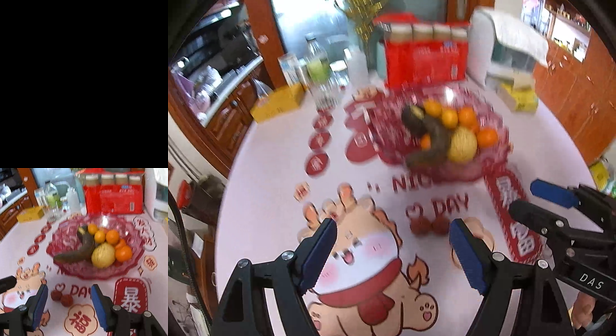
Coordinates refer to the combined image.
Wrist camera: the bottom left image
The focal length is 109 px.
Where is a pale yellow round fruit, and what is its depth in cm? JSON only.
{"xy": [102, 254], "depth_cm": 25.9}
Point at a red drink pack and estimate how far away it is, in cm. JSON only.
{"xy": [115, 194], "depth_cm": 37.5}
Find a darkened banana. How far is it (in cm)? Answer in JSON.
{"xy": [85, 251], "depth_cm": 26.7}
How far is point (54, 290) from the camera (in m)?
0.272
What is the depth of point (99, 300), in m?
0.089
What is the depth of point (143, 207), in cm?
45.3
